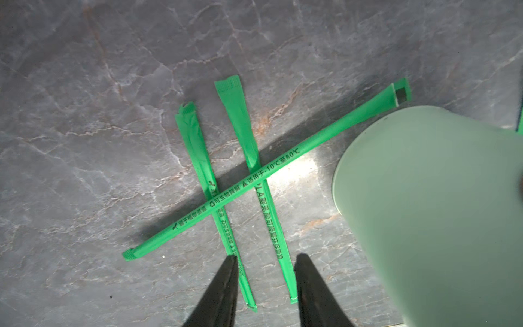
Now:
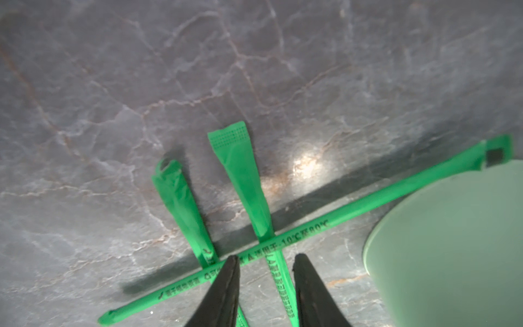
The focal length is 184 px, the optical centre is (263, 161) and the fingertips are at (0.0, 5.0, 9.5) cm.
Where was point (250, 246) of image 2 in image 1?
[244, 178]
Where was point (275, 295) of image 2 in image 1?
[266, 237]
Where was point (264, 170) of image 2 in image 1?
[252, 113]
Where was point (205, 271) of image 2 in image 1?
[210, 200]
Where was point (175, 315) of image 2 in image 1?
[183, 260]
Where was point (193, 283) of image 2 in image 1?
[200, 211]
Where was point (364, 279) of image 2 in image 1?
[338, 220]
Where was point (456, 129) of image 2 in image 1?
[380, 81]
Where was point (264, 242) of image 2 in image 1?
[254, 172]
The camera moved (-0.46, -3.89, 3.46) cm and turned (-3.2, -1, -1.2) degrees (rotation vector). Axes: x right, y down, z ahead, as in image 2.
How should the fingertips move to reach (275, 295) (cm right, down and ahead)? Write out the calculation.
Same point in image 1: (266, 237)
Lens distortion: small
Corrected for the turn = (266, 237) rotated by (3.2, 1, 1.2) degrees = (268, 225)
Parallax in y = 225 - 295 = -70 px
Pixels from centre = 225 - 161 = 64 px
Depth = (focal length * move down - pixels from centre * move ahead) / parallax = (184 * (-3.89) - 64 * 3.46) / (-70) = (-715.76 - 221.44) / (-70) = -937.2 / (-70) = 13.4 cm
Right of the camera ≈ 0.8 cm
Down from the camera ≈ 9.2 cm
From the fingertips = (right, down, depth) - fingertips = (0.8, 9.2, 13.4) - (0.0, 5.0, 9.5) = (0.8, 4.2, 3.9) cm
Is that point where the fingertips would close? no
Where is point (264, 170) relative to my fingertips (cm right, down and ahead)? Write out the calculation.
Same point in image 1: (252, 113)
Lens distortion: small
Corrected for the turn = (252, 113) rotated by (3.2, 1, 1.2) degrees = (256, 102)
Parallax in y = 102 - 170 = -68 px
Pixels from centre = 102 - 161 = -59 px
Depth = (focal length * move down - pixels from centre * move ahead) / parallax = (184 * (-3.89) - (-59) * 3.46) / (-68) = (-715.76 - (-204.14)) / (-68) = -511.62 / (-68) = 7.5 cm
Right of the camera = (x - centre x) * depth / focal length = (264 - 263) * 7.5 / 184 = 0.0 cm
Down from the camera = (y - centre y) * depth / focal length = (170 - 161) * 7.5 / 184 = 0.4 cm
From the fingertips = (right, down, depth) - fingertips = (0.0, 0.4, 7.5) - (0.0, 5.0, 9.5) = (0.0, -4.6, -2.0) cm
Is that point where the fingertips would close? no
